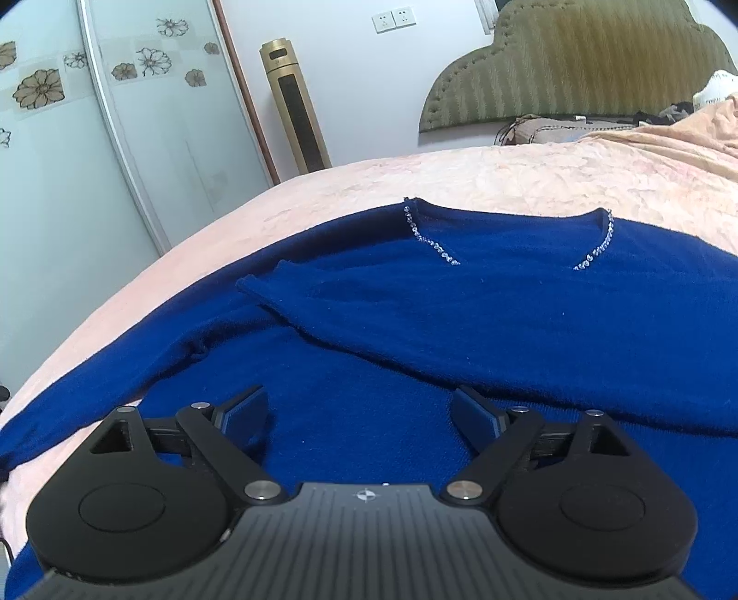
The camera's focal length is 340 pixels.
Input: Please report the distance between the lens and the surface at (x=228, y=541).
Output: 4.1 cm
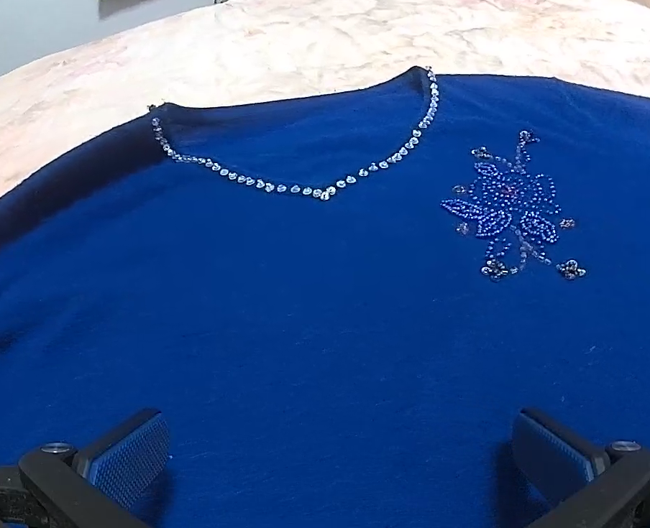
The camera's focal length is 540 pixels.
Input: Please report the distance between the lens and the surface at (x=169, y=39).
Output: 55.3 cm
